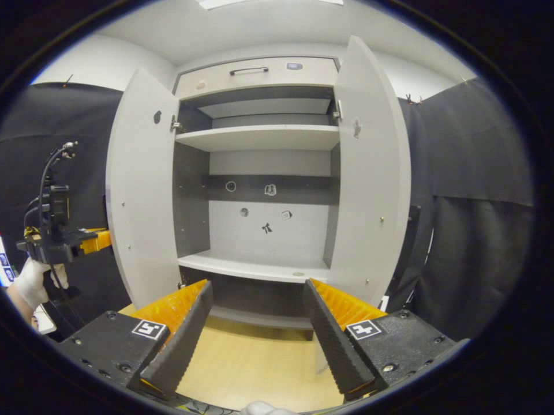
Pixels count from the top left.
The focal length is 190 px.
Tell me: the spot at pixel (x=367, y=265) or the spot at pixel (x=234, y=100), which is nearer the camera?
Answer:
the spot at pixel (x=367, y=265)
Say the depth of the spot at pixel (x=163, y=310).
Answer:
roughly 81mm
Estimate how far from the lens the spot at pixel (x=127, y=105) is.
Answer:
roughly 215mm
